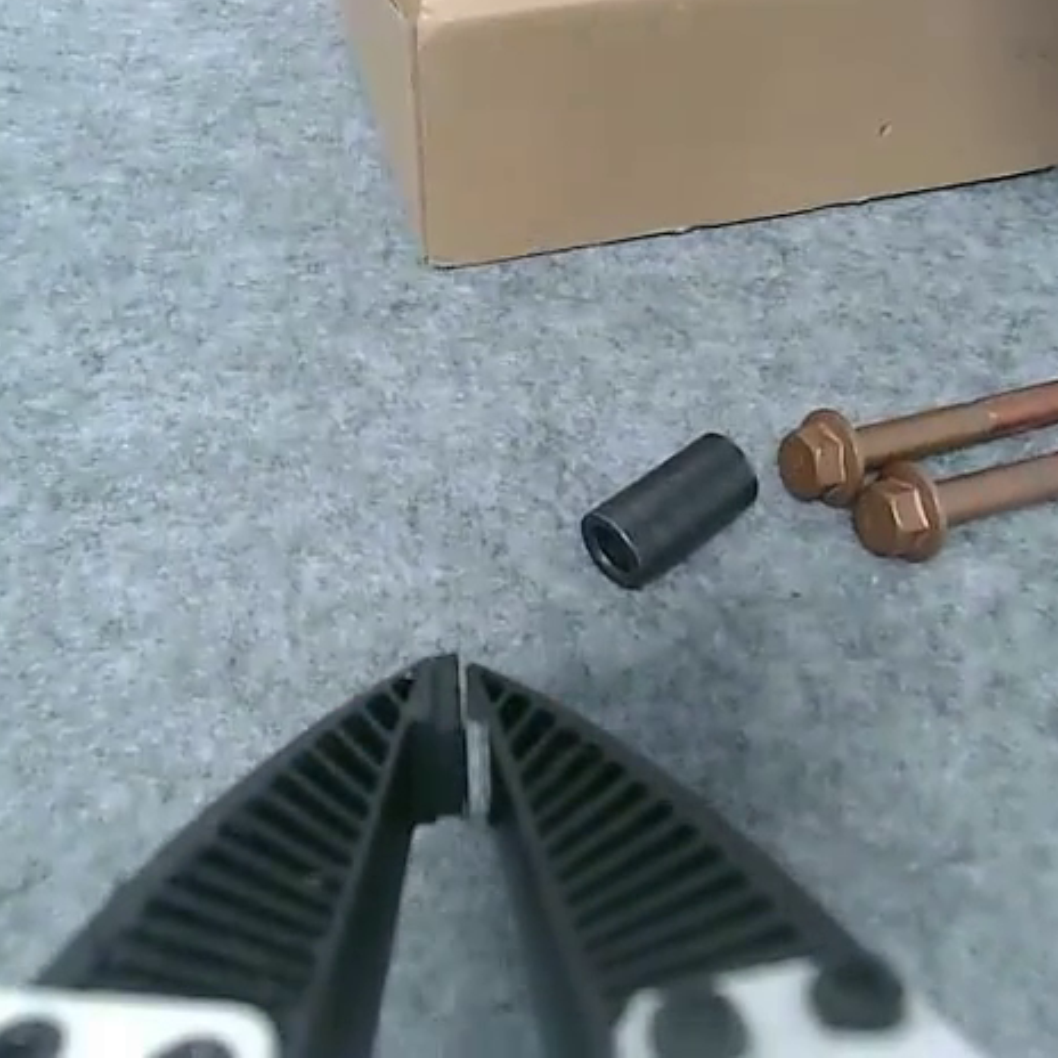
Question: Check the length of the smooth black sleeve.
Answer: 1.5 inches

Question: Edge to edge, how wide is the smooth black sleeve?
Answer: 0.7 inches

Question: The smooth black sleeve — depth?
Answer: 7.9 inches

